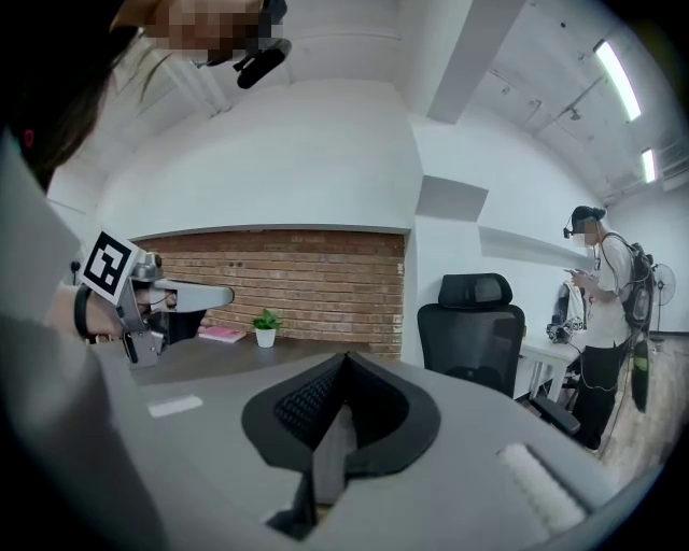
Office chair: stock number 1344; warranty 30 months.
Tell me the distance from the camera to pixel (324, 133). Answer in centimeters. Answer: 90.4 centimetres
Between pixel (384, 320) and pixel (418, 226), which is further from where the shot was taken? Answer: Pixel (384, 320)
If I drew a straight line from pixel (362, 222) to the brick wall seen at (313, 285), how long would it be? Answer in centimeters. Answer: 45.7 centimetres
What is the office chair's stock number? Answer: 1344
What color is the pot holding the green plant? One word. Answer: White
Of the brick wall seen at (313, 285) and pixel (432, 366), which is a longer way from the camera? Answer: The brick wall seen at (313, 285)
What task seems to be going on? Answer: Someone appears to be using hand-held grippers to work at a desk.
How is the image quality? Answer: Fisheye distortion, dark corners, slightly soft
